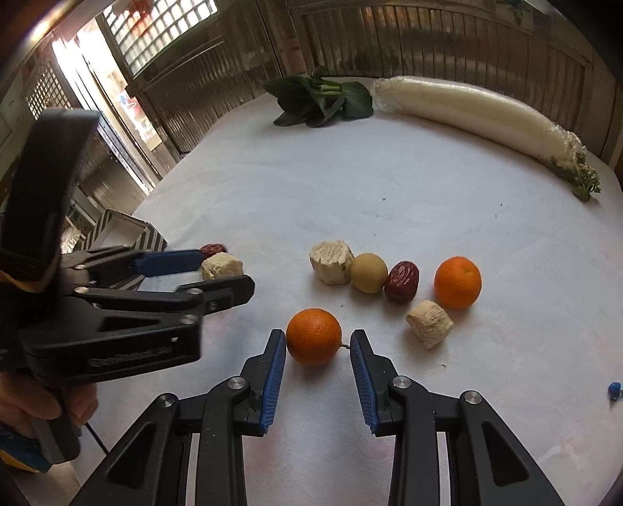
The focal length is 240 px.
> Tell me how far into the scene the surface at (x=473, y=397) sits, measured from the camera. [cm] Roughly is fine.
6 cm
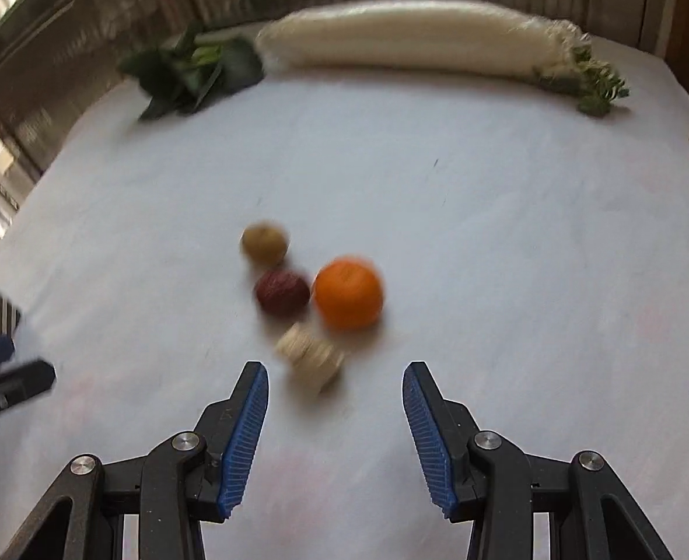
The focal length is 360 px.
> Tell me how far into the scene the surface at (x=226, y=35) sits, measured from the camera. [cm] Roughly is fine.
42 cm
